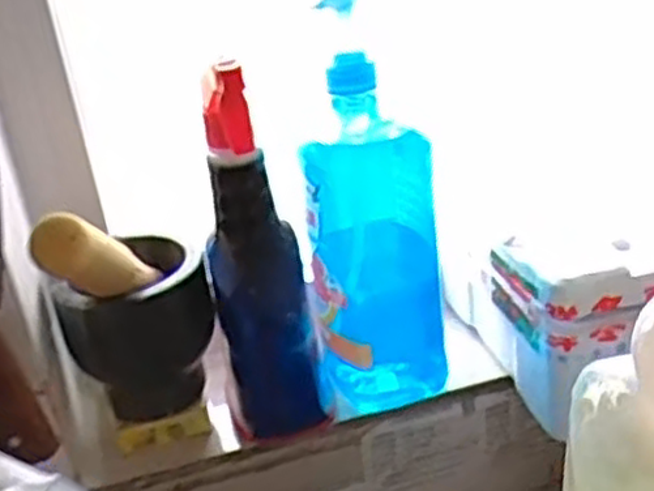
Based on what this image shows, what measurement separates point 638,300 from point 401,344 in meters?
0.177

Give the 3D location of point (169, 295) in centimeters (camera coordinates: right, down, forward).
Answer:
(-10.4, 3.3, 57.8)

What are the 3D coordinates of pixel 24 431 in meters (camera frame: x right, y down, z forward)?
(-0.173, 0.106, 0.503)

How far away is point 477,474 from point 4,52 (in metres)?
0.461

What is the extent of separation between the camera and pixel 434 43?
4.040ft

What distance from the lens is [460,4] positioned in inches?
47.08

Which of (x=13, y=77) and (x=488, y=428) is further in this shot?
(x=488, y=428)

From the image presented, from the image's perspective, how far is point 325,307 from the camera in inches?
25.05

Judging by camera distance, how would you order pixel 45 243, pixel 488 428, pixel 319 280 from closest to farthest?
pixel 45 243 < pixel 319 280 < pixel 488 428

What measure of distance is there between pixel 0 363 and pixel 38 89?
196mm

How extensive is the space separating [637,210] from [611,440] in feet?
2.837

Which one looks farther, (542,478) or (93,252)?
(542,478)

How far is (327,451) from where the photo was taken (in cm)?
64.0

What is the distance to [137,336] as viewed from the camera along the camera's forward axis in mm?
584

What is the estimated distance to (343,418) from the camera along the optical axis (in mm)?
633

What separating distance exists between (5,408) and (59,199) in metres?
0.178

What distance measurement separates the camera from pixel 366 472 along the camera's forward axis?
66.6 centimetres

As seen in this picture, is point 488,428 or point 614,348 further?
point 488,428

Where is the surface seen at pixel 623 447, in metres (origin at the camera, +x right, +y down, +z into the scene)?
(0.110, 0.075, 0.325)

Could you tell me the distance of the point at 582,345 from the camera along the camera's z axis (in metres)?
0.546

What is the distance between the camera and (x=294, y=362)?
581 mm

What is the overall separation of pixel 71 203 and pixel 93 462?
0.602 ft

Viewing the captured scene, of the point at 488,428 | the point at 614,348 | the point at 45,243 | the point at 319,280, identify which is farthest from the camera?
the point at 488,428
